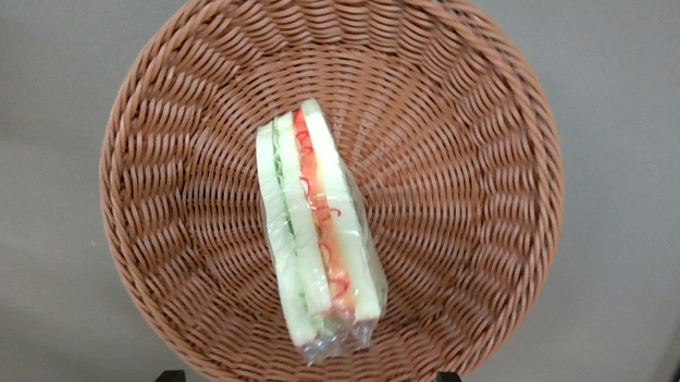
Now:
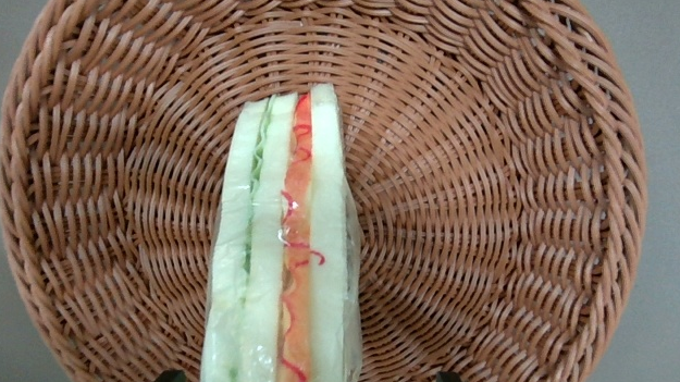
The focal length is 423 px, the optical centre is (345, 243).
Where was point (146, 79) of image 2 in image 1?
[183, 132]
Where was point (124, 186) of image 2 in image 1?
[184, 214]
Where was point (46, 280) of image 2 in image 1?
[151, 291]
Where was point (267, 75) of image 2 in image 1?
[266, 105]
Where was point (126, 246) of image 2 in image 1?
[196, 258]
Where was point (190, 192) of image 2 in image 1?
[233, 204]
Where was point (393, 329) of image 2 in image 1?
[408, 266]
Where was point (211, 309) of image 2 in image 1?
[276, 262]
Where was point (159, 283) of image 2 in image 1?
[226, 279]
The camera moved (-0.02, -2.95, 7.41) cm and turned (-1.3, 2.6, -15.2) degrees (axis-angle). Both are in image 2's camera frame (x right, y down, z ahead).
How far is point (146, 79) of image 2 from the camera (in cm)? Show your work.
Match in image 1: (183, 132)
Lens distortion: small
With the camera's turn undone = (183, 132) rotated by (1.3, -2.6, 15.2) degrees = (197, 78)
Shift in x = 197 - 146 = 51 px
Pixels from centre = 197 - 345 = -148 px
Depth = (focal length * move right - pixels from centre * move ahead) / shift = (423 * (-0.02) - (-148) * 7.41) / 51 = (-8.46 - (-1096.68)) / 51 = 1088.22 / 51 = 21.3 cm
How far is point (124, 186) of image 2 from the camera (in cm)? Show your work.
Match in image 1: (184, 214)
Lens distortion: small
With the camera's turn undone = (184, 214) rotated by (1.3, -2.6, 15.2) degrees = (176, 159)
Shift in x = 176 - 124 = 52 px
Pixels from centre = 176 - 345 = -169 px
Depth = (focal length * move right - pixels from centre * move ahead) / shift = (423 * (-0.02) - (-169) * 7.41) / 52 = (-8.46 - (-1252.29)) / 52 = 1243.83 / 52 = 23.9 cm
